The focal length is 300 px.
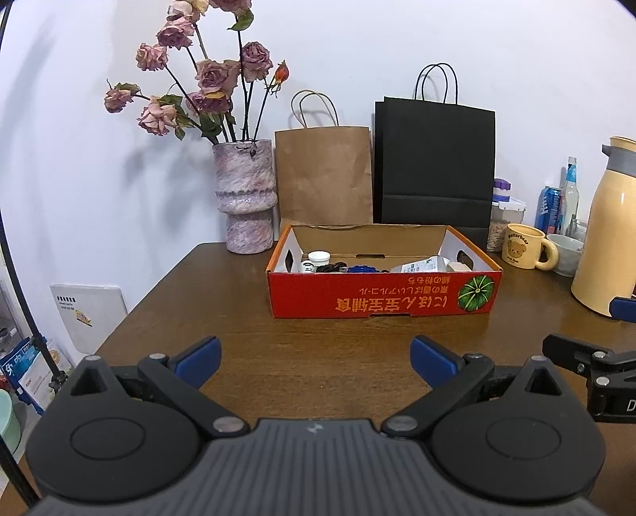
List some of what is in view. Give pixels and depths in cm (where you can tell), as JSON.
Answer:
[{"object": "pink vase", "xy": [247, 195], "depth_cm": 57.5}, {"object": "white packet", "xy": [423, 265]}, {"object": "brown tabletop", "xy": [247, 337], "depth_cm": 37.0}, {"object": "brown paper bag", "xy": [324, 175], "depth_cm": 61.4}, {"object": "white bottle cap", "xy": [319, 257]}, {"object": "yellow bear mug", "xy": [525, 246], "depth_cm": 51.7}]

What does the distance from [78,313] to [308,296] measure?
1.044m

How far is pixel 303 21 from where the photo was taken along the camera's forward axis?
0.522 metres

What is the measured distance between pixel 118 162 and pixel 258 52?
535mm

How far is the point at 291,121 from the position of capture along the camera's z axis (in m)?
0.628

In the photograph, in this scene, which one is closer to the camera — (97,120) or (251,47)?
(251,47)

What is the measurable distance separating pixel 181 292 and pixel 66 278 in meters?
0.780

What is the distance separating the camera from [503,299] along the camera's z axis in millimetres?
429

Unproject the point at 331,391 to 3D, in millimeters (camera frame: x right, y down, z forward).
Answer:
(15, 128, 283)

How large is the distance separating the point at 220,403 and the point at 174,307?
22.8cm

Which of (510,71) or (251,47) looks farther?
(510,71)

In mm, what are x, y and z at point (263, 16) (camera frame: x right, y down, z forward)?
(-126, -597, 516)

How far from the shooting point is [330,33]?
0.534m

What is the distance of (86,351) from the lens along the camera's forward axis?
3.106 feet

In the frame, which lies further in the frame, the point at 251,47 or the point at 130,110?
the point at 130,110

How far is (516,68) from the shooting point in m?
0.522

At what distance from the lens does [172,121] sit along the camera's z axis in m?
0.477

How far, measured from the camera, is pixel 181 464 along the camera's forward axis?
43 millimetres
